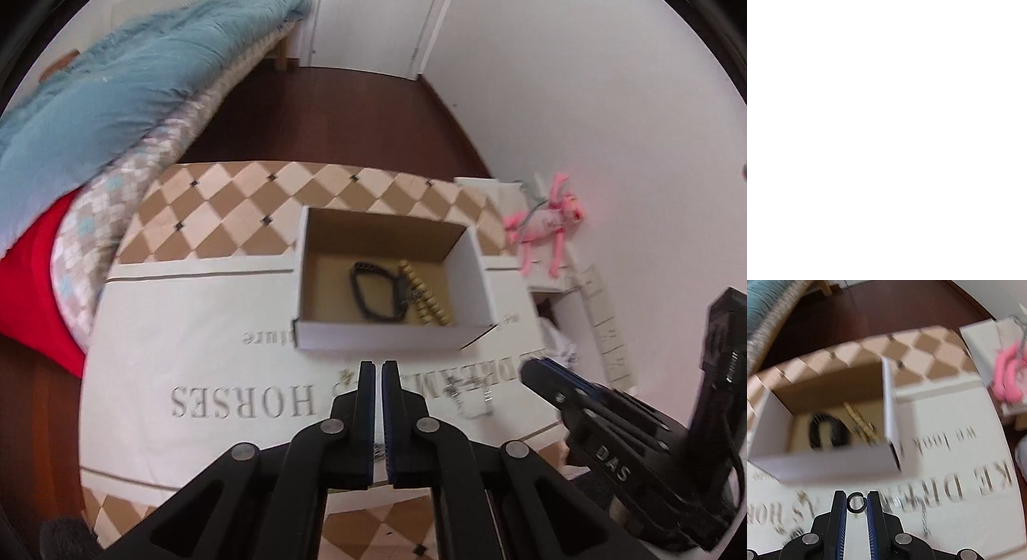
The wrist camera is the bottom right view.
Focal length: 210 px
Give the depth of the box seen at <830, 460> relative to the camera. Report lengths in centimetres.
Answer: 21.4 centimetres
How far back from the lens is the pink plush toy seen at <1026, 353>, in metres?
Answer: 0.599 metres
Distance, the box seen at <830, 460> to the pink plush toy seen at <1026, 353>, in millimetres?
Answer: 730 millimetres
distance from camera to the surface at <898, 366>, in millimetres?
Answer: 349 millimetres
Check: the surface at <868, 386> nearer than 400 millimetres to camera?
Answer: yes
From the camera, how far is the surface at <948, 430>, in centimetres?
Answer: 26.4 centimetres
